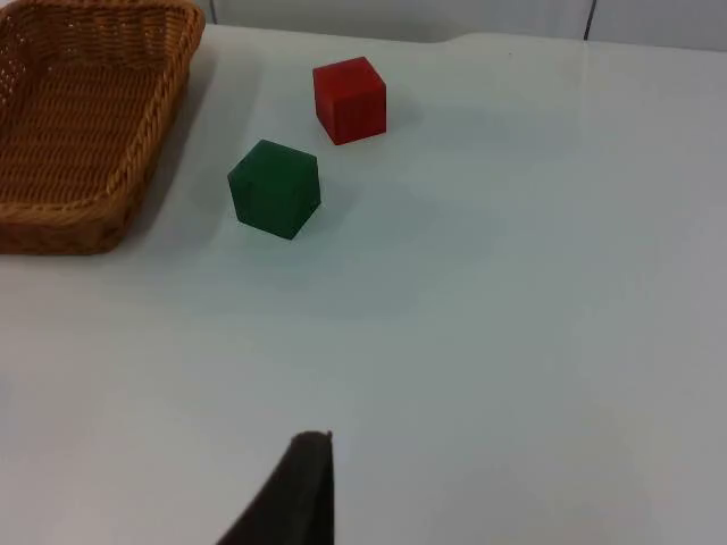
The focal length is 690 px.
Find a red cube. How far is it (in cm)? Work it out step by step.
Pixel: (350, 99)
Opposite edges: (341, 62), (361, 139)
Size in the image = sqrt((361 - 341)^2 + (139 - 62)^2) = 80 px
Physical size: about 6.7 cm
Distance from the camera = focal length * physical size / size in the image = 690 * 6.7 / 80 = 57.8 cm
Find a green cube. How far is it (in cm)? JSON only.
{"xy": [275, 187], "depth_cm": 50.8}
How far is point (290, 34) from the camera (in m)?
0.727
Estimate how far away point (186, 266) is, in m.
0.521
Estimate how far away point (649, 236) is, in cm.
53.2
